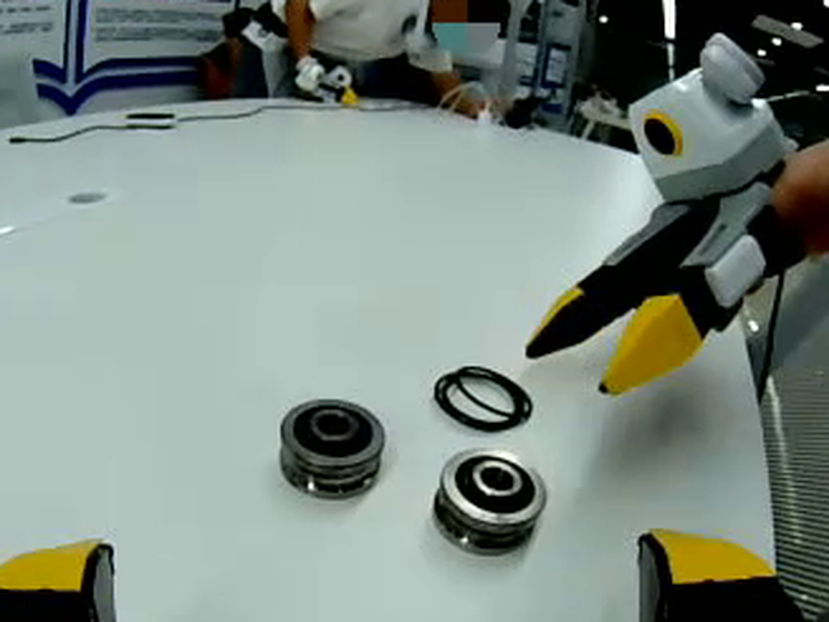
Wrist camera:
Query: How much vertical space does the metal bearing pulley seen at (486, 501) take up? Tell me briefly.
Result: Its top is 2.1 centimeters up.
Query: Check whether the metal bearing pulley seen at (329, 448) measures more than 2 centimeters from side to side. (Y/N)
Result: Y
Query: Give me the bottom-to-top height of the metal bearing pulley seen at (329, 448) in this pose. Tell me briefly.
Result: It's 2.1 centimeters tall.
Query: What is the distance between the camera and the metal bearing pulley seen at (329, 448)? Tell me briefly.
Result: Close to 19.8 centimeters.
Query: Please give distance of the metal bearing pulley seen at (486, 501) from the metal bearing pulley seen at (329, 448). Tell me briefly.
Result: My estimate is 6.2 centimeters.
